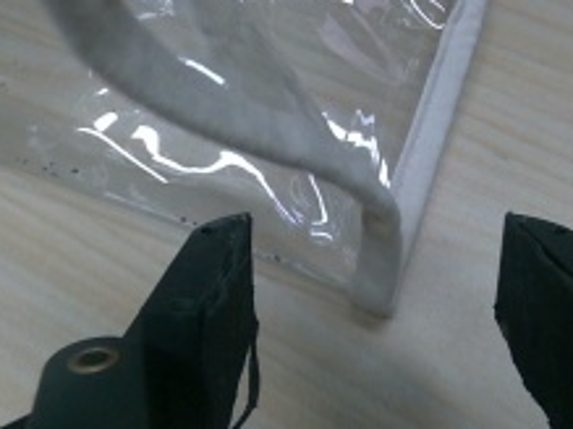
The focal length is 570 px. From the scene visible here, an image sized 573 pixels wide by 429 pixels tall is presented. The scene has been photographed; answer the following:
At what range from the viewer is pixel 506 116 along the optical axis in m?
0.158

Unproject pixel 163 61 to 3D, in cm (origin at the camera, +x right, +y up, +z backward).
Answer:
(-3.5, 4.4, -16.6)

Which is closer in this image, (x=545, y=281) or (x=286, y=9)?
(x=545, y=281)

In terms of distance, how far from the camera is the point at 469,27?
0.571 ft

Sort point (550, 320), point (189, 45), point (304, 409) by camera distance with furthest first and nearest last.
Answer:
point (189, 45) → point (304, 409) → point (550, 320)

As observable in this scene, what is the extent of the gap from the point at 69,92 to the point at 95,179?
1.24 inches

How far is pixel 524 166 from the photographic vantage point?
0.149m

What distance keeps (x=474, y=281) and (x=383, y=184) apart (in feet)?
0.112

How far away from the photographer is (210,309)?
0.230 feet

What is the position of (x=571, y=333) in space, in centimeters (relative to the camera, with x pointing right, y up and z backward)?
(3.7, -1.5, -7.1)

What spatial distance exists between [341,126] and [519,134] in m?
0.050

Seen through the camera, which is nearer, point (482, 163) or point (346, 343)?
point (346, 343)

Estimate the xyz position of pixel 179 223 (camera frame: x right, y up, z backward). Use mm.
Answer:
(-27, -2, -147)

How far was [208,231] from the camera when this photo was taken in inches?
3.62

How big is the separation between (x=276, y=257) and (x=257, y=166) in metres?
0.026

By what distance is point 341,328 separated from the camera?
132 millimetres

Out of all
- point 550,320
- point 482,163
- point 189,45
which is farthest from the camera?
point 189,45

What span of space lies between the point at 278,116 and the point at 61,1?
78 millimetres

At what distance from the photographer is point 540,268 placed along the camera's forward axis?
8.0 centimetres

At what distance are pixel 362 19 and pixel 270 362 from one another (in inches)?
4.33

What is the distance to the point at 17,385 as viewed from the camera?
130 mm

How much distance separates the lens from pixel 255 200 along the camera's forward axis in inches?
5.85

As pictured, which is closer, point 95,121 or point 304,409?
point 304,409
